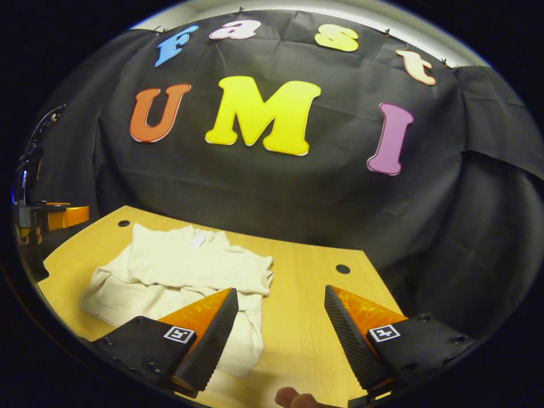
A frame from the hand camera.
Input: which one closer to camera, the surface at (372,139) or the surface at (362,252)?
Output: the surface at (372,139)
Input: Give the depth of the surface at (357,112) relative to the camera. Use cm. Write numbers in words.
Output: fifty-one centimetres
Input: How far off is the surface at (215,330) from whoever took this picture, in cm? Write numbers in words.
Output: eight centimetres
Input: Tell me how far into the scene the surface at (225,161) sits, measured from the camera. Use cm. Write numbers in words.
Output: sixty-one centimetres
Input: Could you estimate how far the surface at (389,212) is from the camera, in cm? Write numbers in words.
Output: sixty-three centimetres
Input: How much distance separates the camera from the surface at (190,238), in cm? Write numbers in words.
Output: fifty-nine centimetres
